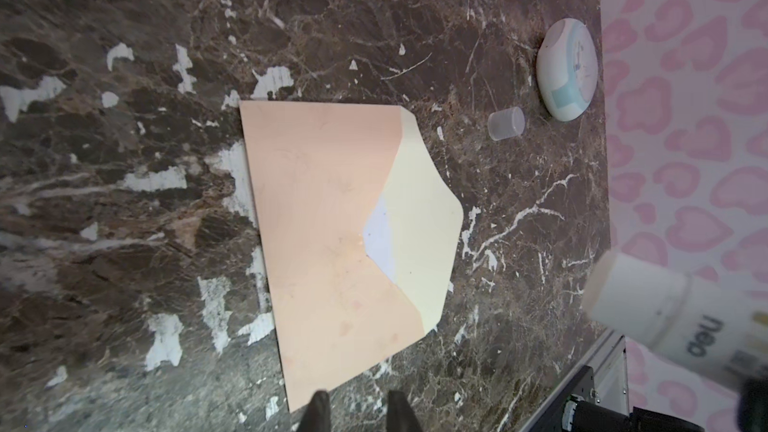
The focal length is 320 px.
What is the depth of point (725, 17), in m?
0.484
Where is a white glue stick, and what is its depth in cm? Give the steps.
Location: (734, 337)
Endpoints: (693, 371), (721, 289)
Size in the image = sqrt((721 - 693)^2 + (371 - 289)^2) = 87 px
Real size ≈ 2.3 cm
Distance = focal length * real size / size in the image = 320 * 2.3 / 87 = 8.5 cm
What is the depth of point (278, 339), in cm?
17.7
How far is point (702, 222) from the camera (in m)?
0.528
